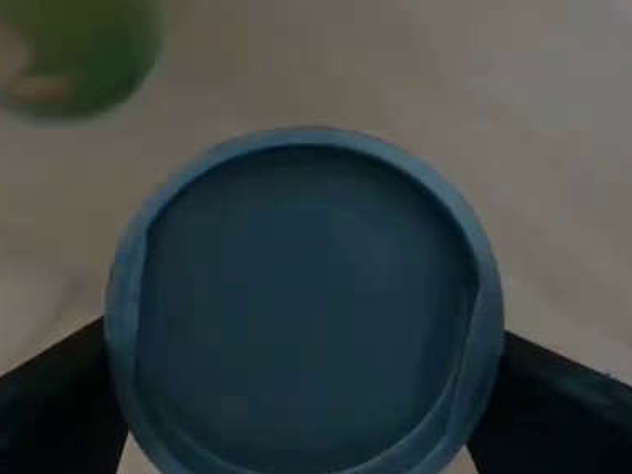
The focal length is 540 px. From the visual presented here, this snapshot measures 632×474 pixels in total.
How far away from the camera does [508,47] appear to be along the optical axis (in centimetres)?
21.8

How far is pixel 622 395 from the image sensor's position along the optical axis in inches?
3.00

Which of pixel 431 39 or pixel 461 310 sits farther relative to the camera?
pixel 431 39

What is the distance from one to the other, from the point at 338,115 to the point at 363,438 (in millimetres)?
129

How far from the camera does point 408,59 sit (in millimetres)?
206

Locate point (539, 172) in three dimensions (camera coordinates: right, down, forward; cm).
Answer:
(8.2, -2.4, 21.0)

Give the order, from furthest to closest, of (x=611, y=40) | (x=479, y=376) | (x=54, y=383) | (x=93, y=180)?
(x=611, y=40) > (x=93, y=180) > (x=479, y=376) > (x=54, y=383)

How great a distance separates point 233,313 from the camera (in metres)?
0.091

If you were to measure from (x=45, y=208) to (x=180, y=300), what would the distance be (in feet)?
0.329

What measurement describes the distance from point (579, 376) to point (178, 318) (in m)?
0.062

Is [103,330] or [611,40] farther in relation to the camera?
[611,40]

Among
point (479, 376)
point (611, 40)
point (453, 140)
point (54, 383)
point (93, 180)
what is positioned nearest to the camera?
point (54, 383)

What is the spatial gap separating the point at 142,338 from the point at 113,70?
10.2 cm

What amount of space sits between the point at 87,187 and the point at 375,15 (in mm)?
123

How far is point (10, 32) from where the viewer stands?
0.125 m

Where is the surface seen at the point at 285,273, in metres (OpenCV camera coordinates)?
(-0.006, 0.006, 0.093)

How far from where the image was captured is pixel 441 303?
0.310 ft

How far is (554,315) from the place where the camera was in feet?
0.658

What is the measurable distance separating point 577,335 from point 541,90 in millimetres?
92

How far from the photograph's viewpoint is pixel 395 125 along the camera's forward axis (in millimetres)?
200

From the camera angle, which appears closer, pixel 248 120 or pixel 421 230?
pixel 421 230

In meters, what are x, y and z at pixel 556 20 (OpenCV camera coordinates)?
(0.094, -0.085, 0.225)

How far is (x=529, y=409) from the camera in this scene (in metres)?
0.082
